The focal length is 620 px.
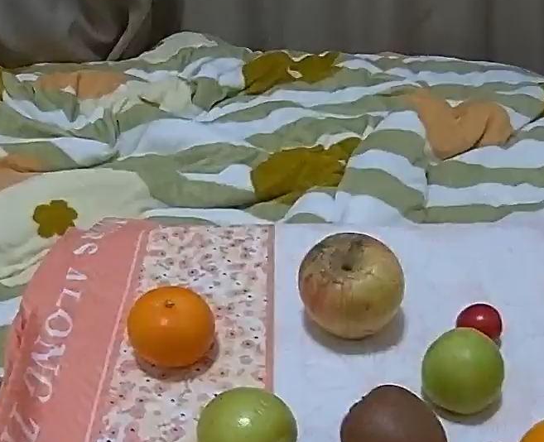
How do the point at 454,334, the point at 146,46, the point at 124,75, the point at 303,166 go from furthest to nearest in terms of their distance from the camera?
the point at 146,46 > the point at 124,75 > the point at 303,166 > the point at 454,334

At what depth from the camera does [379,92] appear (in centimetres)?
122.8

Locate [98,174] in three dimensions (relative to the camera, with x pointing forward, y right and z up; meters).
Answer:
(0.918, -0.261, 0.075)

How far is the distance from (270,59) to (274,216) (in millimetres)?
590

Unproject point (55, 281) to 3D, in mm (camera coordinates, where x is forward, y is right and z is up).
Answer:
(469, -171, -45)

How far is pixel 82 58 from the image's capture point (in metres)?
1.485

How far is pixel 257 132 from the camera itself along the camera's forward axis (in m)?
1.109

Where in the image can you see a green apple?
(247, 436)

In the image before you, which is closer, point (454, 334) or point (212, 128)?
point (454, 334)

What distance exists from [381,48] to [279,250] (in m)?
1.223

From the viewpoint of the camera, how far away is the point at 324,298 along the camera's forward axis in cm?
40.0

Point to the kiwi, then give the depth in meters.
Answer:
(392, 436), 0.314 meters

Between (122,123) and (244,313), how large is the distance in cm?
73.7

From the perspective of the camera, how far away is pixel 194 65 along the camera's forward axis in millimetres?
1343

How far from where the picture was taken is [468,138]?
107.4 centimetres

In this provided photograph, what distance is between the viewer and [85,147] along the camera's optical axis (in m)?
1.057

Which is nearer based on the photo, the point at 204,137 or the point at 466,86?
the point at 204,137

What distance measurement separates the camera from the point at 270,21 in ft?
5.216

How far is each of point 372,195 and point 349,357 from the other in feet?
1.510
